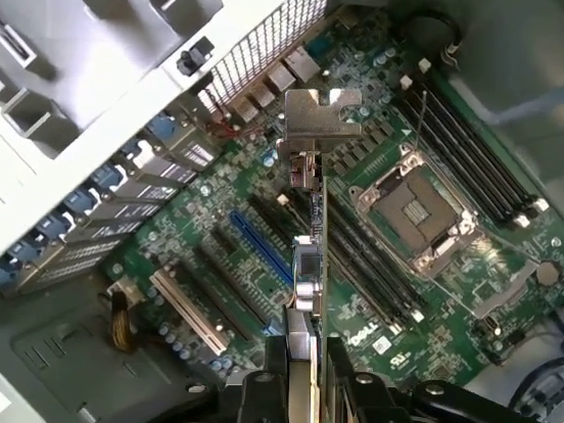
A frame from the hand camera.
In this picture, how far from the camera is the point at (24,125)? Measure in cm. Round it. Number only.

31

Determine whether the point at (75,291) is located at a distance greater than 10cm from the camera. True or false?

true

Which is nearer to us in this shot, the point at (292,358) or the point at (46,355)?

point at (292,358)

Find the distance between the point at (75,291) and the point at (183,132). Measure in cm. Round it. Number only.

16

What's the depth to the point at (183,132)? Measure in cm. Round it. Number only.

23

How far is the point at (114,364) from me, looking through this camera? Measure in cm. Round it. Number only.

27

distance the point at (94,272) and the point at (46,355)
Measure in cm. Round it. Number only.

12

